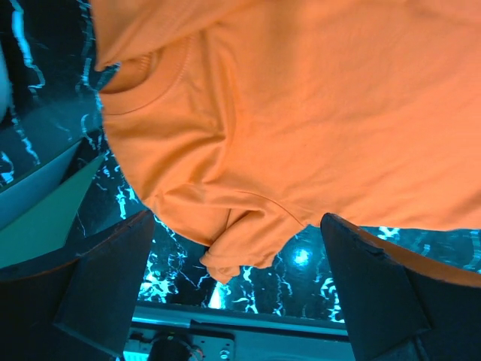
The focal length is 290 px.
If the collar near [146, 83] must end up exactly halfway across the photo, which way does it travel, right or left? right
In pixel coordinates, is x of the collar near [146, 83] minus x of the bunched sleeve near [240, 249] positive or negative? negative
